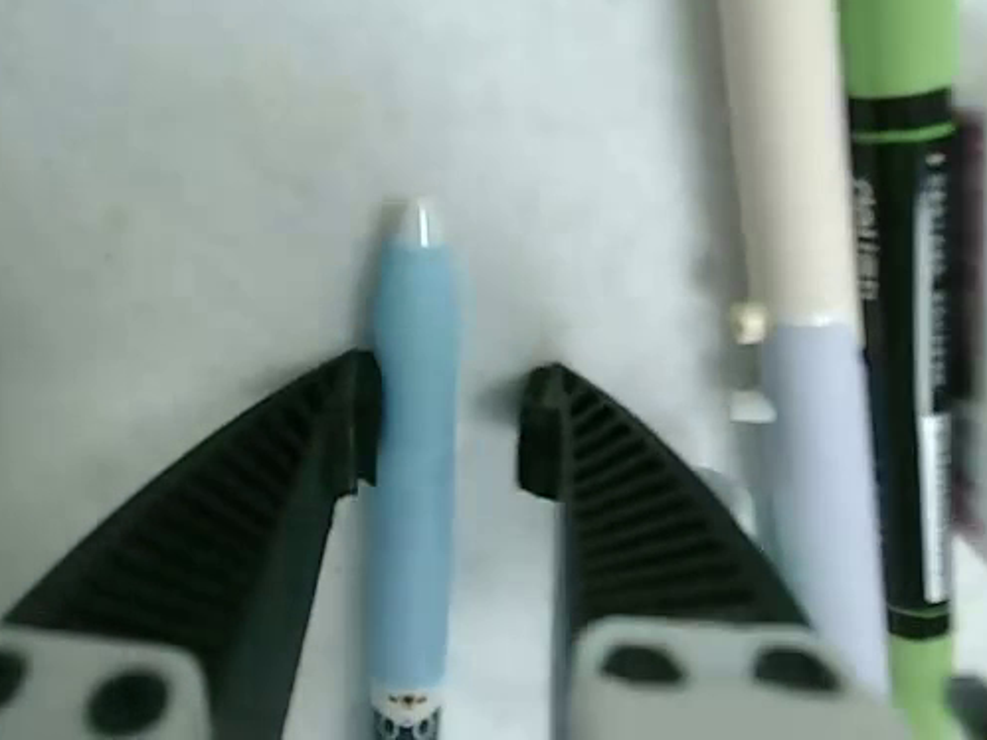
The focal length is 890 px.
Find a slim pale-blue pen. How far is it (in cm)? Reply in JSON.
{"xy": [414, 386], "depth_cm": 12.9}
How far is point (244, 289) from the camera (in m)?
0.125
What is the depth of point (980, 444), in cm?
13.4
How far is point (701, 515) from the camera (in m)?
0.096
